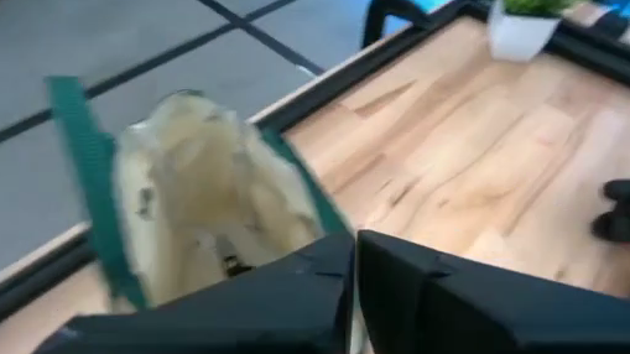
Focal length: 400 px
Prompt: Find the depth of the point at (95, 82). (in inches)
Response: Somewhere near 72.0 in.

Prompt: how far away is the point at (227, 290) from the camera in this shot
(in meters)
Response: It's about 0.060 m away.

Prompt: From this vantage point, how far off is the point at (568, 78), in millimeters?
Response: It's roughly 530 mm from the lens.

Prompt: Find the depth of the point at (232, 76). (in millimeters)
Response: I'd estimate 1858 mm.

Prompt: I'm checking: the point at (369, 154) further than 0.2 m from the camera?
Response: yes

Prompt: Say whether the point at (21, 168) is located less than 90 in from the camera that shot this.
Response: yes

